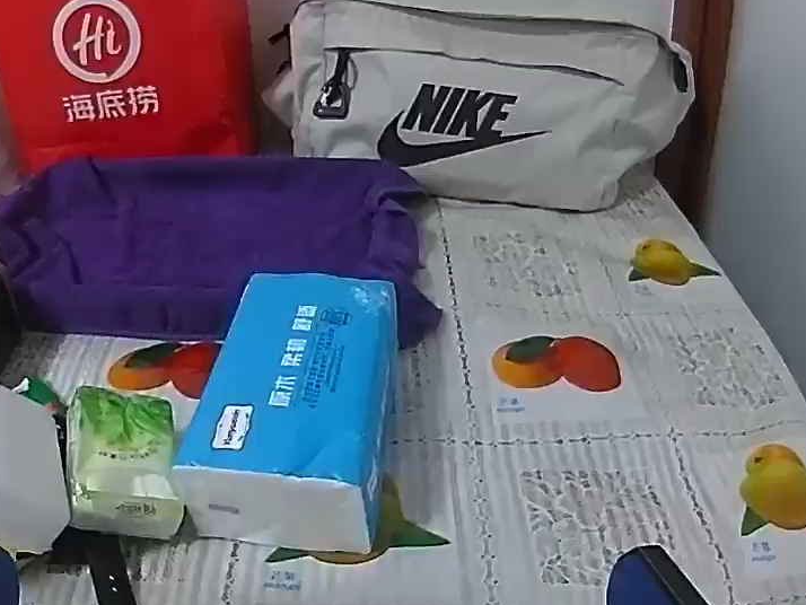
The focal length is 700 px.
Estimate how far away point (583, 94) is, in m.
0.529
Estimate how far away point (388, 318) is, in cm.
38.5
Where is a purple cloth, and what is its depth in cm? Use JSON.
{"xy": [151, 250], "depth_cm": 55.2}
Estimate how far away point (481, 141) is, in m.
0.555
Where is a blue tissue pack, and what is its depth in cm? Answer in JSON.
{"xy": [277, 458], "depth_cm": 30.6}
